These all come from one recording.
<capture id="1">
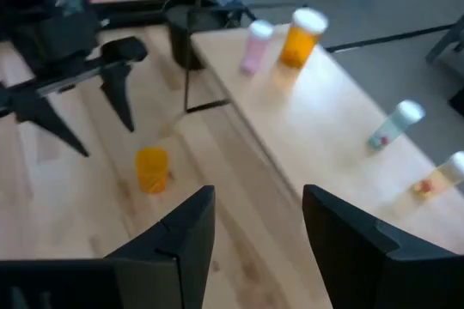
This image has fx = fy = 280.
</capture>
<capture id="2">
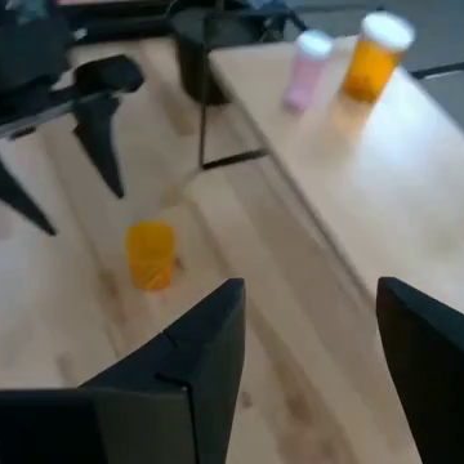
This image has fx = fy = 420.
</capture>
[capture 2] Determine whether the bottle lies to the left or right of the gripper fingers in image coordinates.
left
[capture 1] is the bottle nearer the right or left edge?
left
